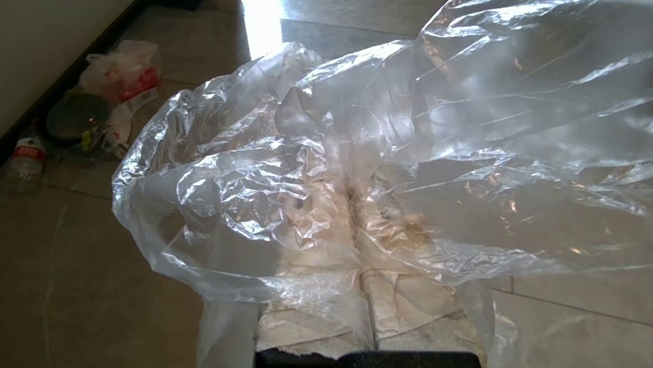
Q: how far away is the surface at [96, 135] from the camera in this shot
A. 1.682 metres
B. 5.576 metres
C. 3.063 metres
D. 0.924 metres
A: D. 0.924 metres
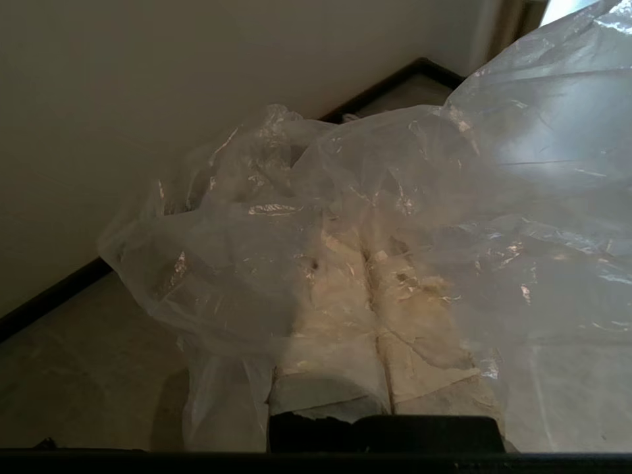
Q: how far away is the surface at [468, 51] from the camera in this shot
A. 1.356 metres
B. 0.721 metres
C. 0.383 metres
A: A. 1.356 metres
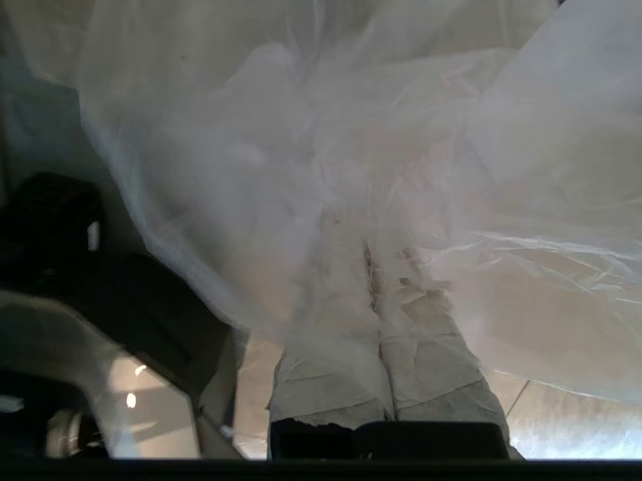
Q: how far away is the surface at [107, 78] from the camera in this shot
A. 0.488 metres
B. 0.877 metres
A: A. 0.488 metres
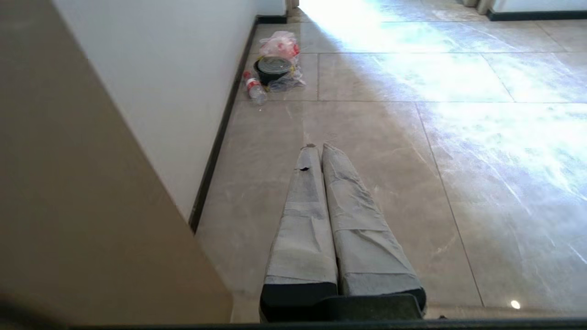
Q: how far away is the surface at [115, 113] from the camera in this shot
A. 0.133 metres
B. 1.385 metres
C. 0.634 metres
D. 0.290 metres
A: D. 0.290 metres
